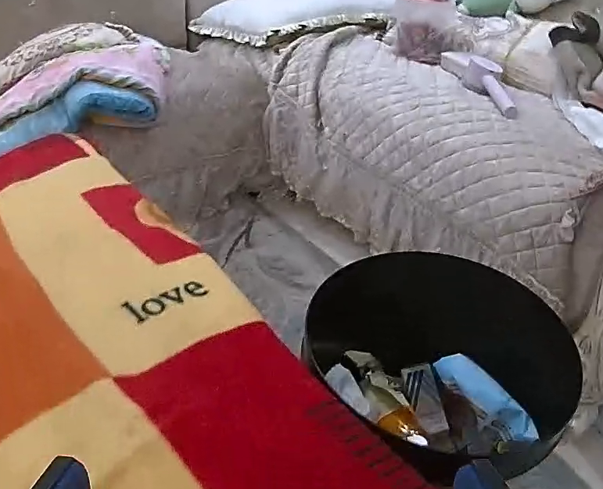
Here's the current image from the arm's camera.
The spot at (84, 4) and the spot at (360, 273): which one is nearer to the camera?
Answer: The spot at (360, 273)
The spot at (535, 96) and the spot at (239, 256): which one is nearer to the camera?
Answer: The spot at (535, 96)
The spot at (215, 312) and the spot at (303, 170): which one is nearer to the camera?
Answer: The spot at (215, 312)
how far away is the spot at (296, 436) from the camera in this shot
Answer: 9.1 in
